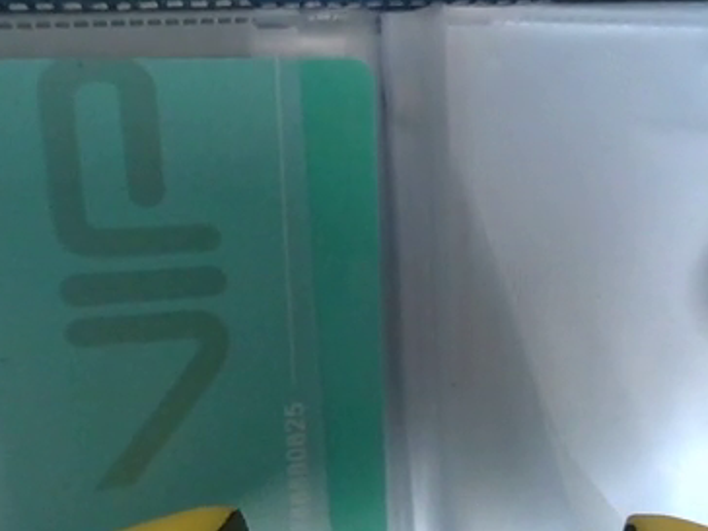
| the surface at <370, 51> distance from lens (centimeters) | 11 |
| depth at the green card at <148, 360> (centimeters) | 11 |
